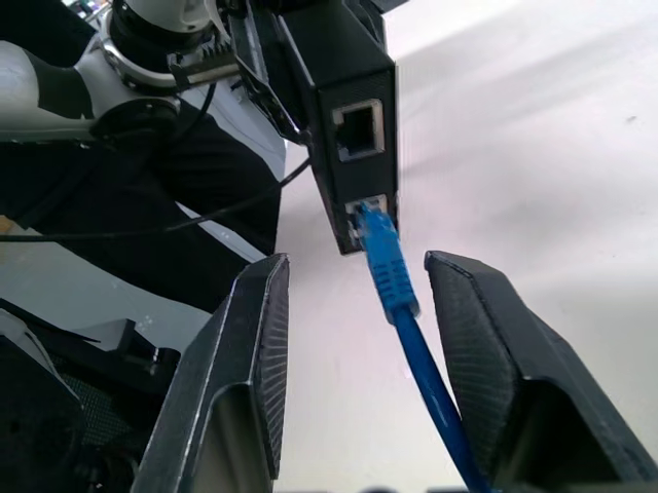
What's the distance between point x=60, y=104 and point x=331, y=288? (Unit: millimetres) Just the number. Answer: 215
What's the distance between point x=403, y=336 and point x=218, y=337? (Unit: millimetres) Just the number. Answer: 35
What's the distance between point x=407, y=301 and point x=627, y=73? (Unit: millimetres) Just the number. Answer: 247
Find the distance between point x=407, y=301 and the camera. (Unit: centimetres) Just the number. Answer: 8.1
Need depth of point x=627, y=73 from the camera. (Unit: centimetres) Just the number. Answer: 23.3
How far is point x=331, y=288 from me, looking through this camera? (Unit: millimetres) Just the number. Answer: 253
